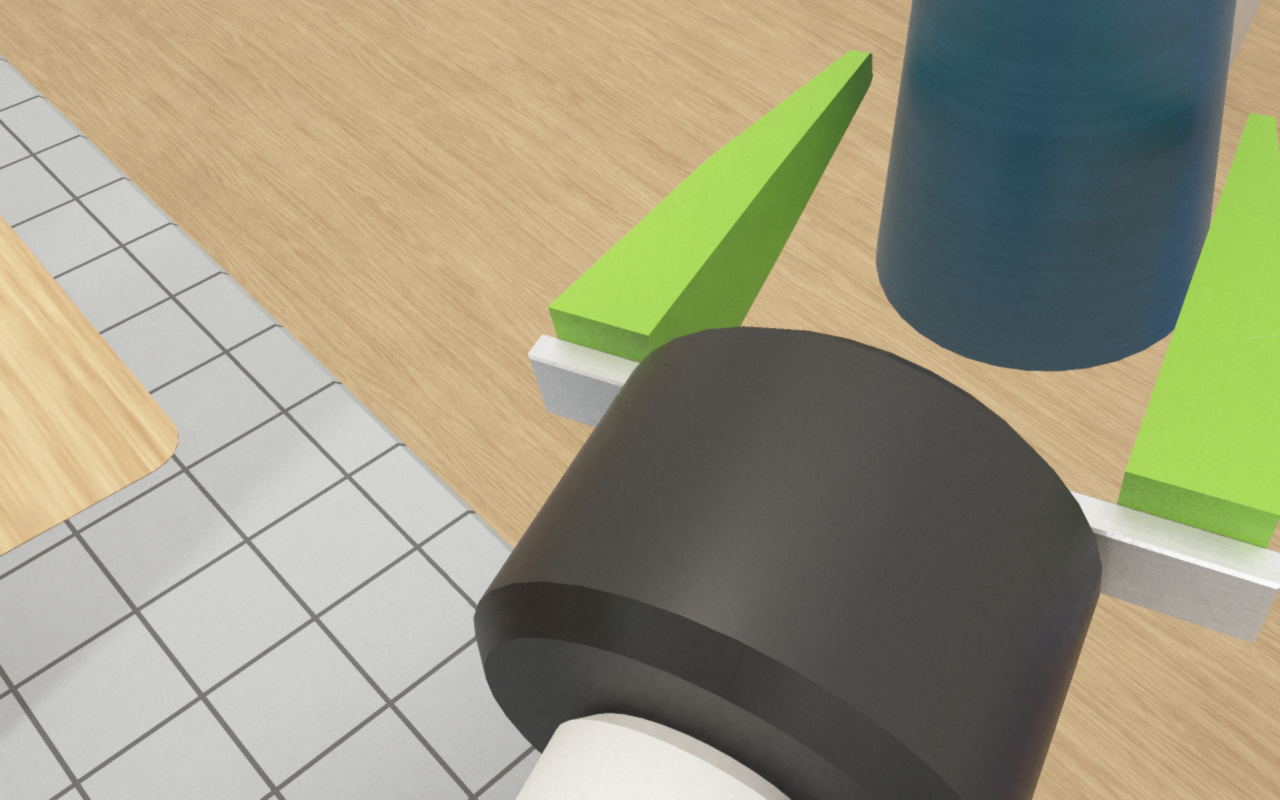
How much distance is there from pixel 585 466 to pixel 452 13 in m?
1.620

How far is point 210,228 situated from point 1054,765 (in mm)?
1038

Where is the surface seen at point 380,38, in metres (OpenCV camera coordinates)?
(-0.355, -0.495, 1.615)

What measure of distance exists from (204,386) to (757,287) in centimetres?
15.2

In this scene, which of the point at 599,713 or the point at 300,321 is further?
the point at 300,321

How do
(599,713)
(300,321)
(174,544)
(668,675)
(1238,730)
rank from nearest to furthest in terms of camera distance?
(668,675) → (599,713) → (174,544) → (1238,730) → (300,321)

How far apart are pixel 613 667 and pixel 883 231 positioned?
6.72 inches

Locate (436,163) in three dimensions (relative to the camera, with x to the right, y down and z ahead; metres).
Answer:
(-0.249, -0.289, 1.440)

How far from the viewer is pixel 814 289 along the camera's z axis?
1320 millimetres

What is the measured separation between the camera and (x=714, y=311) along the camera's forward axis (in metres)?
0.219

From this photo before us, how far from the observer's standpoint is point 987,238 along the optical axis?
0.247 meters

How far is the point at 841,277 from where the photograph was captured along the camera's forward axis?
1335 millimetres

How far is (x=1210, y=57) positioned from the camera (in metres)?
0.221

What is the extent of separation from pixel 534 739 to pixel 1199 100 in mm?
171

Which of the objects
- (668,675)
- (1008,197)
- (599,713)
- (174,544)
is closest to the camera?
(668,675)

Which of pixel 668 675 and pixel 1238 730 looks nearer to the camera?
pixel 668 675

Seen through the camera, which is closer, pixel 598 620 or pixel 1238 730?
pixel 598 620

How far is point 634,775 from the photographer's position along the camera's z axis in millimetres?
142

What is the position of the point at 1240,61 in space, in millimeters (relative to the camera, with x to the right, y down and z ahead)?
(848, -478, 1665)

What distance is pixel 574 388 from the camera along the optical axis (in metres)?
0.209

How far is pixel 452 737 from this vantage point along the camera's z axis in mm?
243

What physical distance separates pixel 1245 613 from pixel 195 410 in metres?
0.239

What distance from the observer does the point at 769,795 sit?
5.61 inches
